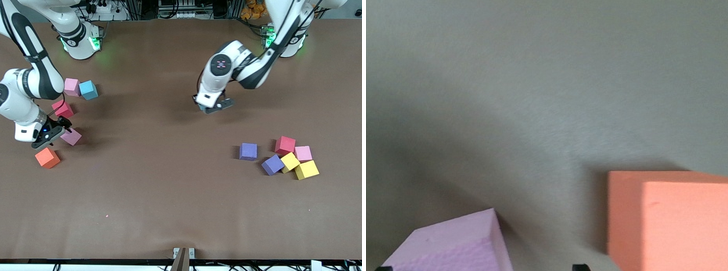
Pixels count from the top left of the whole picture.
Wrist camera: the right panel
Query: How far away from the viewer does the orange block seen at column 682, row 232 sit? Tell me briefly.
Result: 14.8 centimeters from the camera.
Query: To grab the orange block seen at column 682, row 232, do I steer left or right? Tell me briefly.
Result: From what I can see, right.
